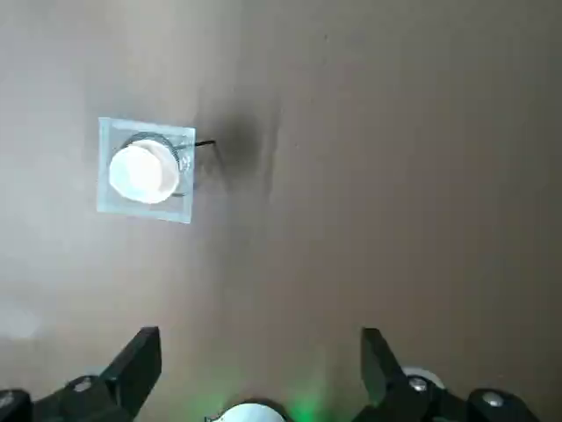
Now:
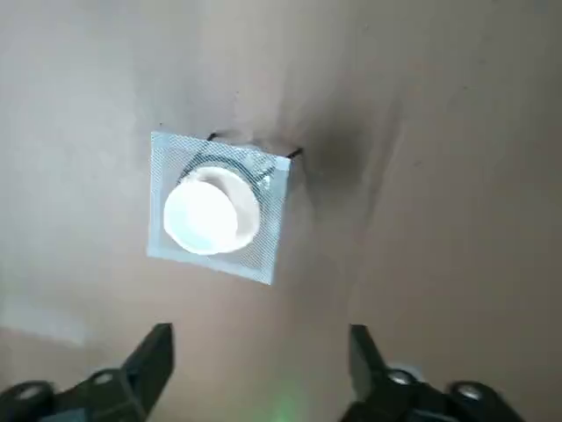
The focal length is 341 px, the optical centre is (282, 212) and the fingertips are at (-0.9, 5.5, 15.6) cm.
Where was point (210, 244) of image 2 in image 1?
[144, 195]
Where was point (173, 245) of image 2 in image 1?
[117, 199]
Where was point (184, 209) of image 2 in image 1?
[125, 168]
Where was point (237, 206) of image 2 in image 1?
[163, 166]
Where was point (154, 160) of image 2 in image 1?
[102, 136]
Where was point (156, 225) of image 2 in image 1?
[103, 185]
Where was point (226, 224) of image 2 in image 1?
[155, 178]
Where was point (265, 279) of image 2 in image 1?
[186, 220]
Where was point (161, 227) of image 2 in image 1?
[107, 184]
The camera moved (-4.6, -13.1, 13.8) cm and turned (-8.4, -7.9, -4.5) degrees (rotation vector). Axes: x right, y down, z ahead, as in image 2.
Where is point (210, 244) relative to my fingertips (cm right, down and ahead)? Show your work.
Match in image 1: (144, 195)
Lens distortion: small
Corrected for the turn = (144, 195) rotated by (8.4, 7.9, 4.5) degrees = (198, 137)
Parallax in y = 137 - 244 = -107 px
Pixels from centre = 137 - 212 = -75 px
Depth = (focal length × move down - pixels from centre × move ahead) / parallax = (341 × (-13.1) - (-75) × 13.8) / (-107) = (-4467.1 - (-1035)) / (-107) = -3432.1 / (-107) = 32.1 cm
Right of the camera = (x - centre x) × depth / focal length = (210 - 282) × 32.1 / 341 = -6.8 cm
Down from the camera = (y - centre y) × depth / focal length = (244 - 212) × 32.1 / 341 = 3.0 cm
From the fingertips = (right, down, depth) - fingertips = (-6.8, 3.0, 32.1) - (-0.9, 5.5, 15.6) = (-5.9, -2.5, 16.5) cm
If I closed now, would that point be between the fingertips? no
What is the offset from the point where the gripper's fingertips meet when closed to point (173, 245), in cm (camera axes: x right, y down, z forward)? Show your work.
Match in image 1: (117, 199)
Lens distortion: small
Corrected for the turn = (117, 199) rotated by (8.4, 7.9, 4.5) degrees = (173, 140)
Parallax in y = 140 - 245 = -105 px
Pixels from centre = 140 - 212 = -72 px
Depth = (focal length × move down - pixels from centre × move ahead) / parallax = (341 × (-13.1) - (-72) × 13.8) / (-105) = (-4467.1 - (-993.6)) / (-105) = -3473.5 / (-105) = 33.1 cm
Right of the camera = (x - centre x) × depth / focal length = (173 - 282) × 33.1 / 341 = -10.6 cm
Down from the camera = (y - centre y) × depth / focal length = (245 - 212) × 33.1 / 341 = 3.2 cm
From the fingertips = (right, down, depth) - fingertips = (-10.6, 3.2, 33.1) - (-0.9, 5.5, 15.6) = (-9.7, -2.3, 17.5) cm
If I closed now, would that point be between the fingertips? no
